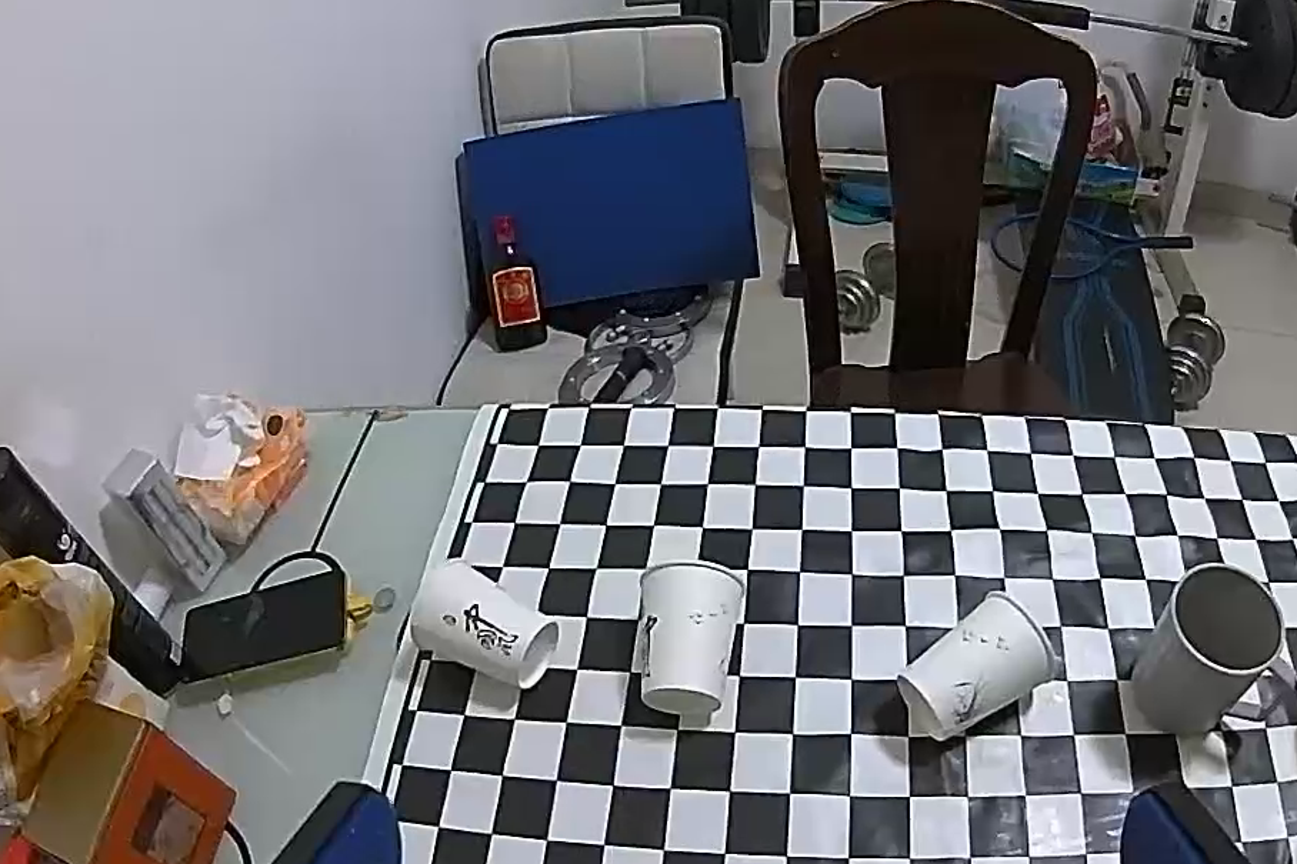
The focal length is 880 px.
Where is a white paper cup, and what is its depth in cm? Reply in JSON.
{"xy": [999, 656], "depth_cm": 52.5}
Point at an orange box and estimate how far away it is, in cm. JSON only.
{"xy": [124, 803], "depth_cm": 41.8}
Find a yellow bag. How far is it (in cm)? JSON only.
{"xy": [14, 661], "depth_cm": 39.9}
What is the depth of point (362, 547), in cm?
67.7
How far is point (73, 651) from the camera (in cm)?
42.2
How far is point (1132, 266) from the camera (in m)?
1.77
